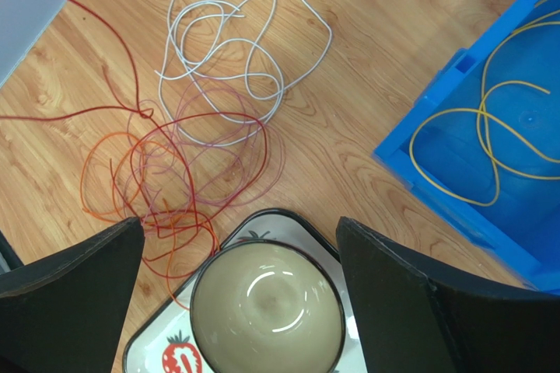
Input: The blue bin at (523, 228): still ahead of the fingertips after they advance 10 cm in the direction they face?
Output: no
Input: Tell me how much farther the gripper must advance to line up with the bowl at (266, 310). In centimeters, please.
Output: 3.2
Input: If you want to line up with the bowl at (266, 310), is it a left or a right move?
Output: right
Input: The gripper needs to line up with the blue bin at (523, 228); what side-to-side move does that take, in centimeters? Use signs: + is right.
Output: 24.2
